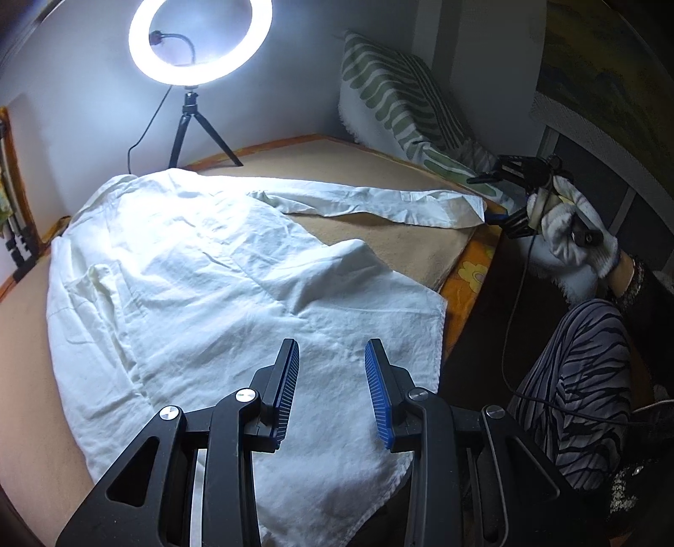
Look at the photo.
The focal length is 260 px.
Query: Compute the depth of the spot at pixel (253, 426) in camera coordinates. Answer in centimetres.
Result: ~6.9 centimetres
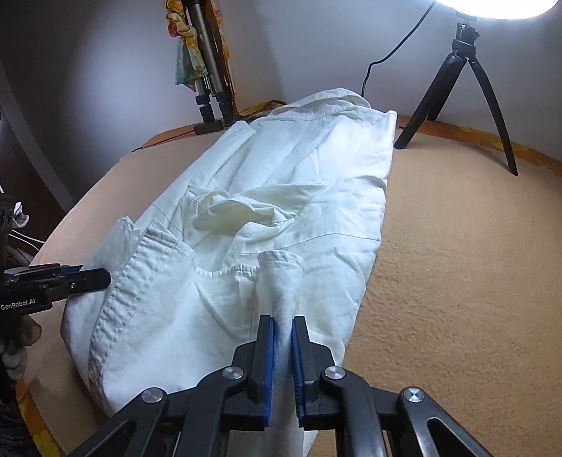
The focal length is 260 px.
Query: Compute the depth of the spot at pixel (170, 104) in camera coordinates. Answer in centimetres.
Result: ~56.8 centimetres
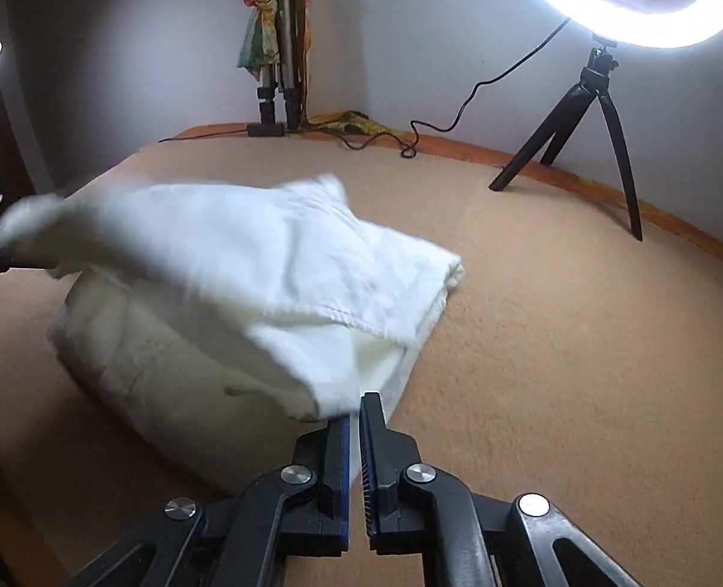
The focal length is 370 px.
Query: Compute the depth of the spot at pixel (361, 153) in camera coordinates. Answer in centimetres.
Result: ~45.3 centimetres
